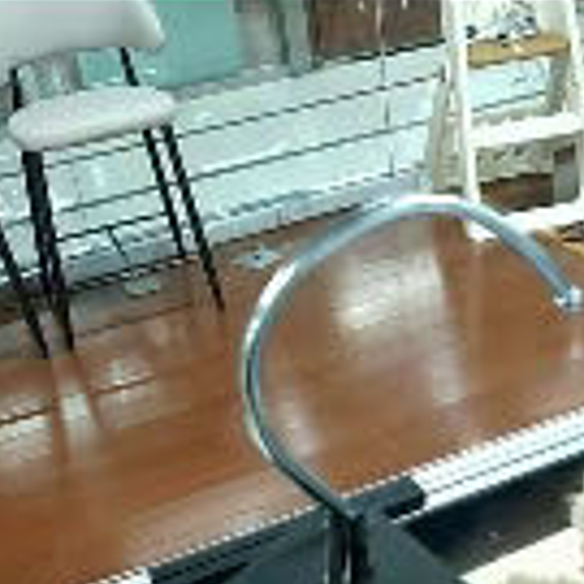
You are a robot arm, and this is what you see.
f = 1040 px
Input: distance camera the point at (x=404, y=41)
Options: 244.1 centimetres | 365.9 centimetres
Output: 365.9 centimetres
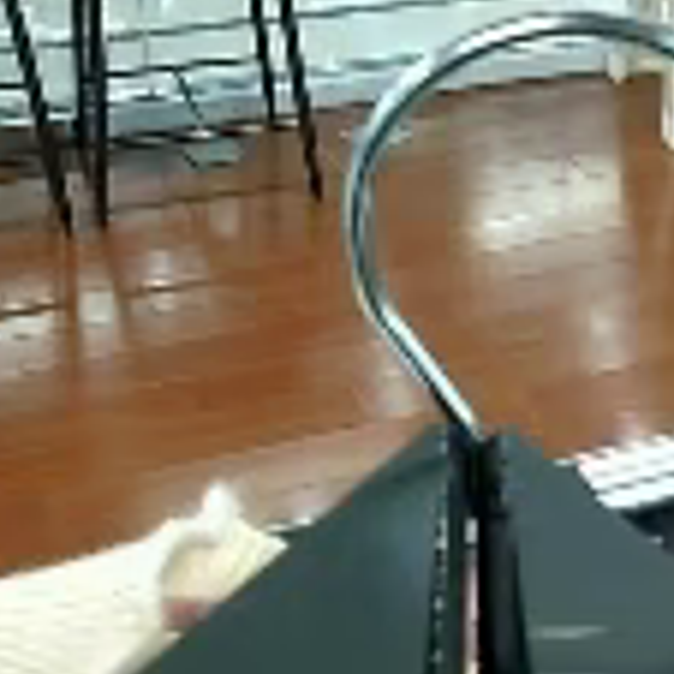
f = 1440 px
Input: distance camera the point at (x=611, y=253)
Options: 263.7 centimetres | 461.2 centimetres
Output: 263.7 centimetres
